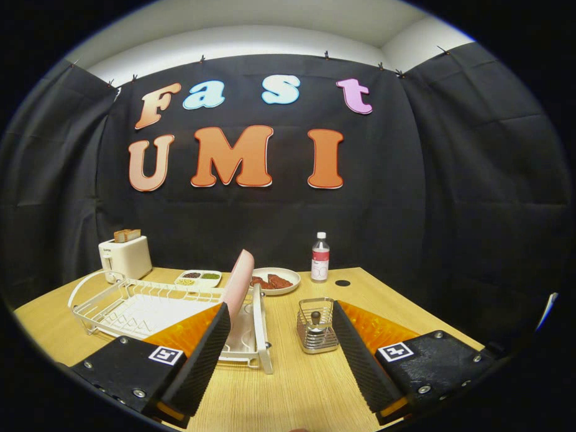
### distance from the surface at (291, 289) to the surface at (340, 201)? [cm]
Close to 46.4 cm.

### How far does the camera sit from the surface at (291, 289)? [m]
Somewhere near 0.568 m.

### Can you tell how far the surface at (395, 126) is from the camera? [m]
The depth is 0.797 m.

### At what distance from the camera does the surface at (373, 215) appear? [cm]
Somewhere near 84.2 cm.

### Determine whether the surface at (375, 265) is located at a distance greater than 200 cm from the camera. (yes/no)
No.

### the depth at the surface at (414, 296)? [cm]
Somewhere near 82.7 cm.

